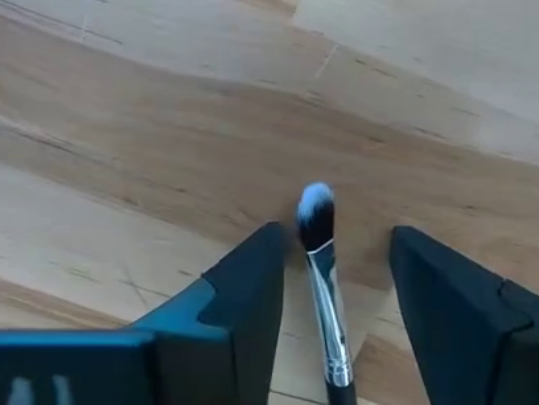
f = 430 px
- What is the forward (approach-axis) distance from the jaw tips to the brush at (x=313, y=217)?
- 0.5 cm.
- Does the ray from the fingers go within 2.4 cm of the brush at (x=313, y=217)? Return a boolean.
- True
